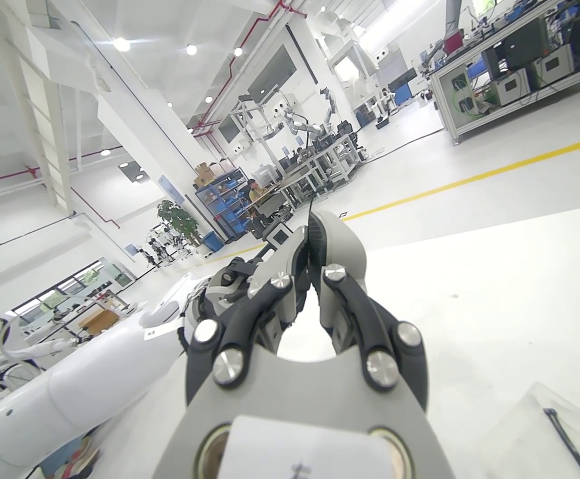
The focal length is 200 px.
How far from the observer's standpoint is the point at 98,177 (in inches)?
233.36

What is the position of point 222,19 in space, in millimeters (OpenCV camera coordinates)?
(-2224, -5359, 5306)

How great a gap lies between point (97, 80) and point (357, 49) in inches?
232.68

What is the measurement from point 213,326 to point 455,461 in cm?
31.5

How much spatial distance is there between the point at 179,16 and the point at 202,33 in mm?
694

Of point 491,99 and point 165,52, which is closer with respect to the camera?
point 491,99

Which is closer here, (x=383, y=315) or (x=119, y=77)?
(x=383, y=315)

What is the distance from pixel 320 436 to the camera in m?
0.046

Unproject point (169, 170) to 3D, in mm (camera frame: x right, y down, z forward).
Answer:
(-3068, -1186, 4487)

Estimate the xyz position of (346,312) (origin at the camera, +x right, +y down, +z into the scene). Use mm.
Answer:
(15, 34, 78)

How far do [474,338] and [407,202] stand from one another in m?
2.086

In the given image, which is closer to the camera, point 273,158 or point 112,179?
point 273,158

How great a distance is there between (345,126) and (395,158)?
1421 millimetres

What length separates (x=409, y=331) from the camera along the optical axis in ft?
0.225

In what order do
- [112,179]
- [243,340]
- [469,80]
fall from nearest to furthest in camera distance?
[243,340] < [469,80] < [112,179]

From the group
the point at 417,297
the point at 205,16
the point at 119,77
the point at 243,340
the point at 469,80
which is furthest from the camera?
the point at 205,16

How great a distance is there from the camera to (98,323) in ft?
6.903

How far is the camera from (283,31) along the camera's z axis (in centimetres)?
593.5

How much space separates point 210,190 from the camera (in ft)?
15.383

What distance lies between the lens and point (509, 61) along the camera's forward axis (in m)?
2.169

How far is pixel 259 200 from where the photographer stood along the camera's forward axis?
4165mm

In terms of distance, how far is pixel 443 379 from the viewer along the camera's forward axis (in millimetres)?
272

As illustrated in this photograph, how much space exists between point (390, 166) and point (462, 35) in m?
1.652
